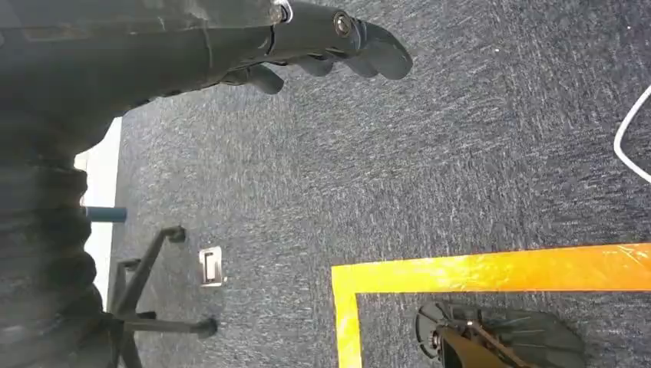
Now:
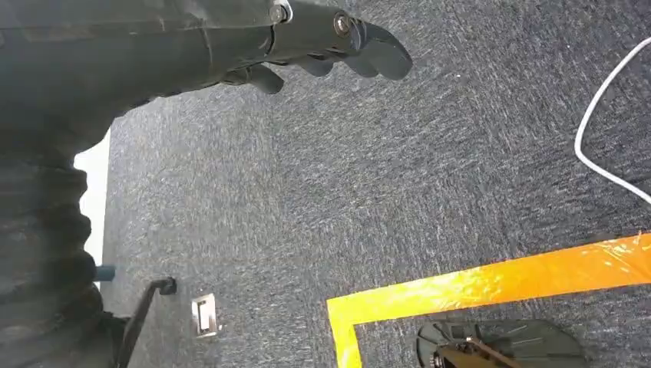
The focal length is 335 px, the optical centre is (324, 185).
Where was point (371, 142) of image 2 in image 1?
[393, 112]
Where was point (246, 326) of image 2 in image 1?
[250, 281]
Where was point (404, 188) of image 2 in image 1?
[423, 164]
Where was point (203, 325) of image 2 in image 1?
[209, 275]
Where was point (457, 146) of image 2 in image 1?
[484, 127]
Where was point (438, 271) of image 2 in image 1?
[447, 253]
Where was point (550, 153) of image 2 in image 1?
[585, 146]
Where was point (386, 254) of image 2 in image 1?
[396, 230]
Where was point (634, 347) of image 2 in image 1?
[637, 351]
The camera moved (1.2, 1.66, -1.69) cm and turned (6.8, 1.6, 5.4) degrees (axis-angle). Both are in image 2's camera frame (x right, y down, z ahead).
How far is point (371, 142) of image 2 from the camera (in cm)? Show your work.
In image 1: (393, 112)
Lens distortion: small
With the camera's turn undone = (393, 112) rotated by (-6.8, -1.6, -5.4) degrees = (377, 147)
Shift in x = 377 - 371 = 6 px, too small to triangulate
Estimated depth ≈ 80.7 cm
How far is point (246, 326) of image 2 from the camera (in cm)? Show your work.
In image 1: (250, 281)
Lens distortion: small
With the camera's turn undone = (250, 281) rotated by (-6.8, -1.6, -5.4) degrees = (248, 334)
Shift in y = 334 - 326 = 8 px, too small to triangulate
Estimated depth ≈ 106.5 cm
